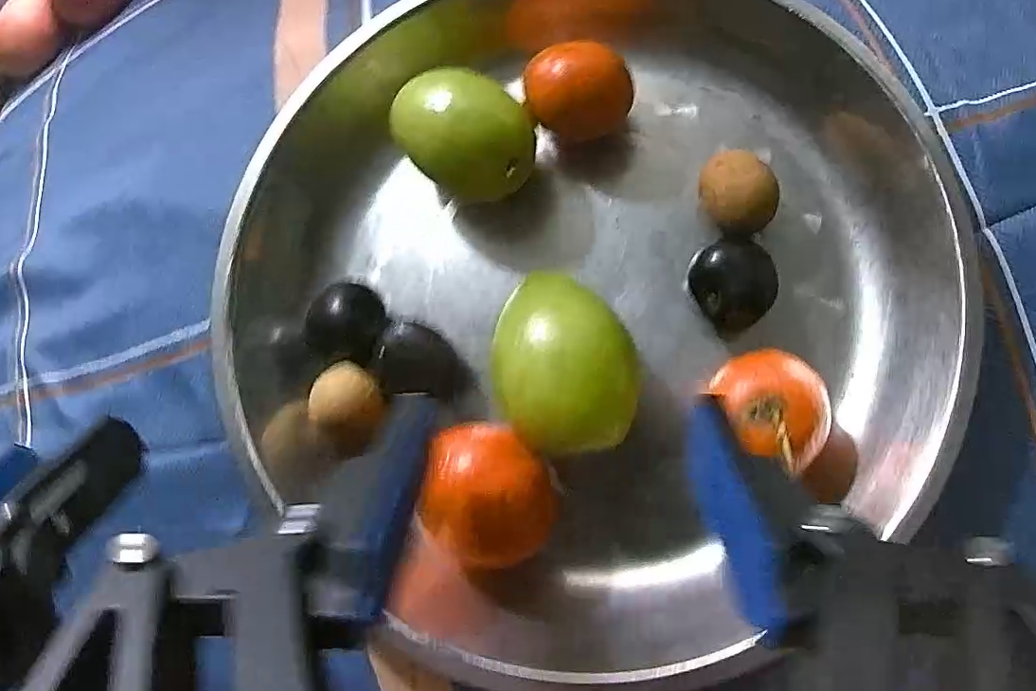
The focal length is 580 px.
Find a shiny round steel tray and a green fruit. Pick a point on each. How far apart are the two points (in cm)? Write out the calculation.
Shiny round steel tray: pixel (625, 606), depth ≈ 13.9 cm
Green fruit: pixel (562, 354), depth ≈ 13.8 cm
Gap in the image plane ≈ 7.5 cm
Depth gap = 13.9 - 13.8 = 0.1 cm
Distance = √(gap in the image plane² + depth gap²) = √(7.5² + 0.1²) = 7.5 cm
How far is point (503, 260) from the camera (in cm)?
18.6
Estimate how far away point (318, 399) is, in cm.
15.6
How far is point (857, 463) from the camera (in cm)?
14.2
